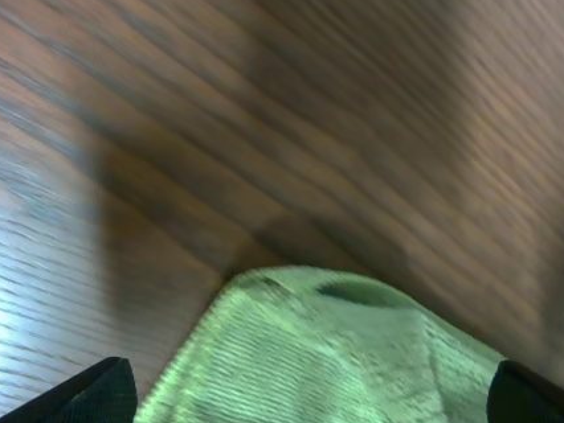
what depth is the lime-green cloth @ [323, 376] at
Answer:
It's about 0.170 m away.
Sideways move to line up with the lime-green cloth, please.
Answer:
0.007 m right to line up with the lime-green cloth.
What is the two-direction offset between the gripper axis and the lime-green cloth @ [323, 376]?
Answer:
The sideways and vertical offset from the gripper's axis to the lime-green cloth @ [323, 376] is 0.007 m right and 0.055 m down.
